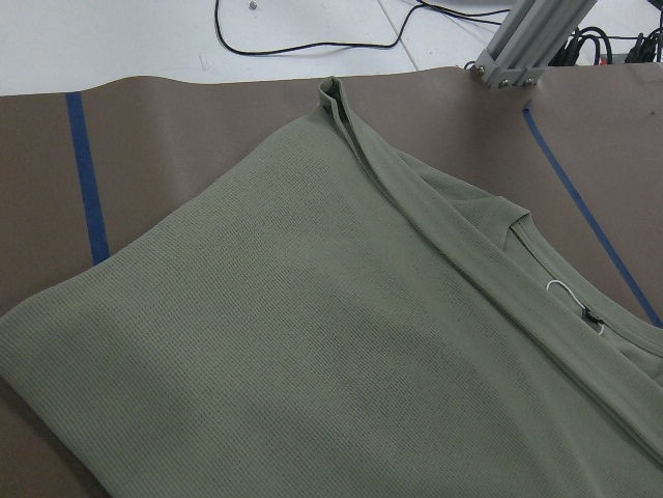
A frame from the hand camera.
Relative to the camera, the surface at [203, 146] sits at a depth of 35.8 cm.
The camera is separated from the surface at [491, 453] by 30.1 cm.
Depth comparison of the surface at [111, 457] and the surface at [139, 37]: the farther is the surface at [139, 37].
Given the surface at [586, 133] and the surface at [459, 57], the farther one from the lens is the surface at [459, 57].
